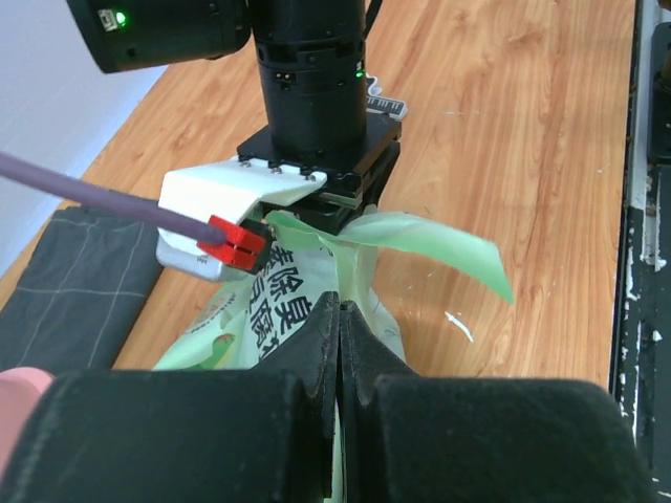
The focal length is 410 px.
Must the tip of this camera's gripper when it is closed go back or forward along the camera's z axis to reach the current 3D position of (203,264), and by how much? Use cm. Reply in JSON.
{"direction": "forward", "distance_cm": 3.1}

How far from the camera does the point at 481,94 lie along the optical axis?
475mm

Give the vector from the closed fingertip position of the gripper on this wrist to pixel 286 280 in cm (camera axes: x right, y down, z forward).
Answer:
(-2.6, -0.6, 5.1)

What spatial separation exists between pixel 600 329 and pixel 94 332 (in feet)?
1.540

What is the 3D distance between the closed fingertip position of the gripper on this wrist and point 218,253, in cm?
5.2

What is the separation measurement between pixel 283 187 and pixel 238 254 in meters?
0.046

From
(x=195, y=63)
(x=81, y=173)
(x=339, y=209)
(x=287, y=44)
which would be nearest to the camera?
(x=287, y=44)

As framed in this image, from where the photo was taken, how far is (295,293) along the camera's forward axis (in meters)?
0.196

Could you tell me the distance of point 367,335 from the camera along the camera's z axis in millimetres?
104

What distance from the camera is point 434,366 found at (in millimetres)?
331

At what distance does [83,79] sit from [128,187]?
20.7 cm

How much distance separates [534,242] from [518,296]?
55mm

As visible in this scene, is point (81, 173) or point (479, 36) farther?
point (81, 173)

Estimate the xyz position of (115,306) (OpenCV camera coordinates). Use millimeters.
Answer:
(-242, 55, 434)

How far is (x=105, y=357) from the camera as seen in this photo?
1.354ft

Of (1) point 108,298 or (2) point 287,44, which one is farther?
(1) point 108,298

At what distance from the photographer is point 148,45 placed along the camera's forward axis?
160 mm

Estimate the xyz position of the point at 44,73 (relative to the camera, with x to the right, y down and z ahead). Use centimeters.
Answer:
(-42.5, -25.9, 57.8)

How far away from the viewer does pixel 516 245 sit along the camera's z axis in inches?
14.37

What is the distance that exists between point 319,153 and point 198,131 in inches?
17.43

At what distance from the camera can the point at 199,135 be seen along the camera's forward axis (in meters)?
0.591

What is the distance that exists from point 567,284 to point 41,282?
56.2 centimetres

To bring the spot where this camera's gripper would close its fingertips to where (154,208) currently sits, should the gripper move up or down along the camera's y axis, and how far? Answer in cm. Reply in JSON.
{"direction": "up", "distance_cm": 3.4}

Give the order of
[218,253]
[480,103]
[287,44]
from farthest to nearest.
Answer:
[480,103]
[287,44]
[218,253]

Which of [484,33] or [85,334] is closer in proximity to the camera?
[85,334]

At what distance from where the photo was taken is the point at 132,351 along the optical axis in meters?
0.423

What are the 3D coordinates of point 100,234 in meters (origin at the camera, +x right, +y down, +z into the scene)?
(-0.300, -0.026, 0.503)
